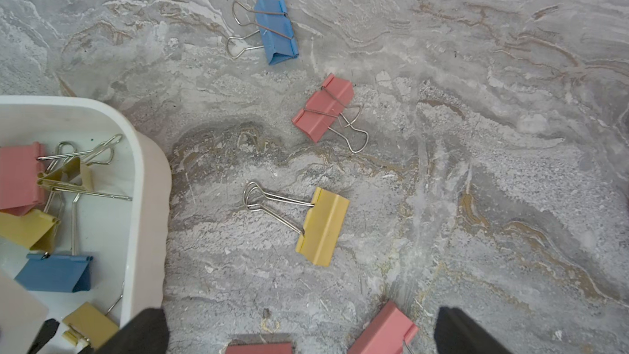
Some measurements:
Operator: If the photo were cut vertically halfway between the blue clip near (56, 273) and the yellow clip near (325, 216), would the yellow clip near (325, 216) be on the right or left piece?
Robot: Right.
Operator: Which way, left or right, should you tell someone standing behind the camera and facing the same way to turn so the blue clip near (56, 273) is straight ahead?
Robot: Left.
Operator: If detections are sorted by top-left-origin y in ascending order, which comes first, the yellow clip near (325, 216) or the pink clip near (375, 350)?
Robot: The yellow clip.
Operator: Suppose you tipped the photo onto its side so its top edge faced right. Which of the pink clip near (375, 350) or the blue clip near (56, 273) would sit nearer the right edge?
Robot: The blue clip.
